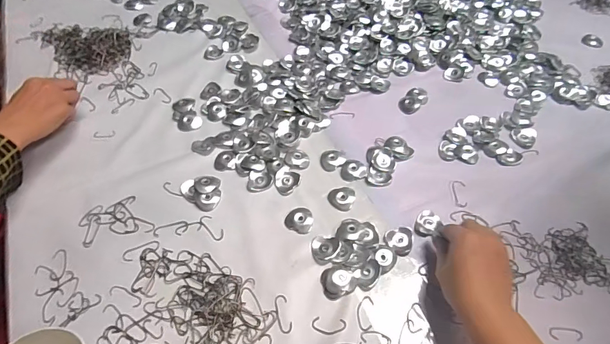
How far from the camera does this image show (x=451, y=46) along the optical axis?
70.6cm

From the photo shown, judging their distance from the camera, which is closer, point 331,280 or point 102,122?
point 331,280

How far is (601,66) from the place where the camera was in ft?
2.22

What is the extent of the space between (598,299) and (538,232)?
94 mm

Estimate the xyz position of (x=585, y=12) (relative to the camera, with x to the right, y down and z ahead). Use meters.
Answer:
(0.575, -0.327, 0.786)

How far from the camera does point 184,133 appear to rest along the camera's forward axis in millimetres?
615

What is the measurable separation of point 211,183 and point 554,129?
0.53 metres

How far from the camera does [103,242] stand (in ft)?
1.69

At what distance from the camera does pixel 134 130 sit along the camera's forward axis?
629mm

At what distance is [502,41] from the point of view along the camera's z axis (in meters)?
0.71

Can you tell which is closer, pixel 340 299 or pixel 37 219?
pixel 340 299

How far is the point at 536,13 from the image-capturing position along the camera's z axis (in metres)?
0.78

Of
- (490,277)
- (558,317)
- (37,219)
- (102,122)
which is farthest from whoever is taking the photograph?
(102,122)

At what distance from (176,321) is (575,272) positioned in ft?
1.55

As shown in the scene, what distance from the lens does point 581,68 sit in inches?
26.74

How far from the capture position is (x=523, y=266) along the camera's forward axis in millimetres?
475

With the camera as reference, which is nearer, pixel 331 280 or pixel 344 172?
pixel 331 280

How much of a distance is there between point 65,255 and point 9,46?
1.638 feet

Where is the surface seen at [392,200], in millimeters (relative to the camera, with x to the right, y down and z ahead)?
(119, 39, 535)

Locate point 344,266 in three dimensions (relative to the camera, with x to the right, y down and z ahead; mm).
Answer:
(47, 114, 475)

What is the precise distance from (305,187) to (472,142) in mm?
264

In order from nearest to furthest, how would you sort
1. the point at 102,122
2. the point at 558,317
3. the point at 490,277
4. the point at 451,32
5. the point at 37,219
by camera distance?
the point at 490,277 < the point at 558,317 < the point at 37,219 < the point at 102,122 < the point at 451,32

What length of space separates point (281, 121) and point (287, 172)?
0.318 feet
